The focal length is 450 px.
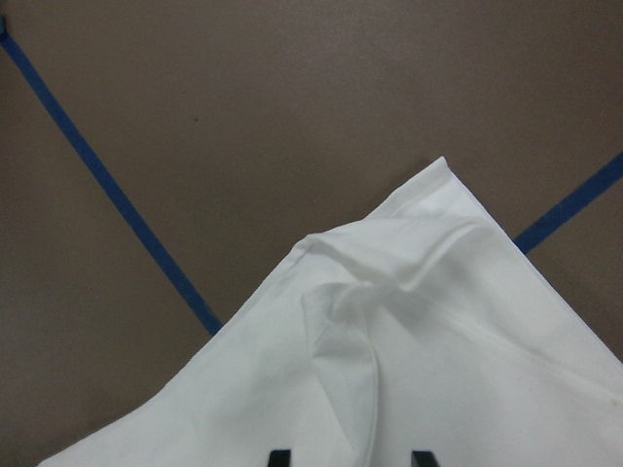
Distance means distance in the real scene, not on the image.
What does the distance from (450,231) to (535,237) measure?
0.044m

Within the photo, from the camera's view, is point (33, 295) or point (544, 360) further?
point (33, 295)

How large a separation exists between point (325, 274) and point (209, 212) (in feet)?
0.274

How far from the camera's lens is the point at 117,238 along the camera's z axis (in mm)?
293

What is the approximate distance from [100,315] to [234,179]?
0.124m

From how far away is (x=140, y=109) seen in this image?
297 mm

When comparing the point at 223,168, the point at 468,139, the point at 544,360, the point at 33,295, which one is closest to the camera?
the point at 544,360

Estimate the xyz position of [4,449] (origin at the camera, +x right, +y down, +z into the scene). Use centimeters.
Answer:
(-20.6, 14.6, 29.8)

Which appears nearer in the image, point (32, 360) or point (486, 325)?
point (486, 325)

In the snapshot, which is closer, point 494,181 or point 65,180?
point 494,181

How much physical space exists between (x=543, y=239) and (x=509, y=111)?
72 mm

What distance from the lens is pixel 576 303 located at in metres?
0.229

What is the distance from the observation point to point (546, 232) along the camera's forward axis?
23.6cm

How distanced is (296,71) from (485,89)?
0.110 metres

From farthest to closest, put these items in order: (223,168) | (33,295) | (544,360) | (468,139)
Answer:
(33,295)
(223,168)
(468,139)
(544,360)

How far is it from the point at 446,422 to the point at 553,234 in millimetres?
113

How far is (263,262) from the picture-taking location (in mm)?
269

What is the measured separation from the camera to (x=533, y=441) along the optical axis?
0.734 ft

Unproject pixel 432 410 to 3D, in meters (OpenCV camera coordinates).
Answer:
(0.063, 0.094, 0.237)

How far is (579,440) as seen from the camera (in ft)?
0.719

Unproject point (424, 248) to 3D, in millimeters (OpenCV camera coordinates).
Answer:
(61, 9, 244)

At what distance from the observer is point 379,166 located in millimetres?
258

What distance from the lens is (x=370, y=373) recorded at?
246mm
